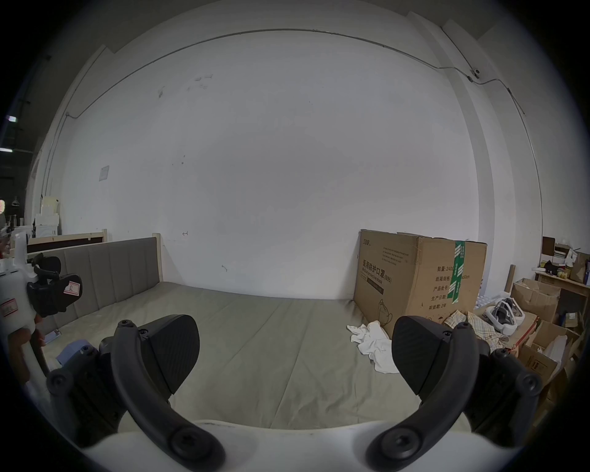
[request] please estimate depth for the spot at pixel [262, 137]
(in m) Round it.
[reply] roughly 1.10 m
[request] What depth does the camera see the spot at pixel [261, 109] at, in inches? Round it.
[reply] roughly 43 in
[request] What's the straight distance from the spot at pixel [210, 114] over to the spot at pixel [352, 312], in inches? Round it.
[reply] roughly 70 in
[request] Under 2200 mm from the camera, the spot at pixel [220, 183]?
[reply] yep
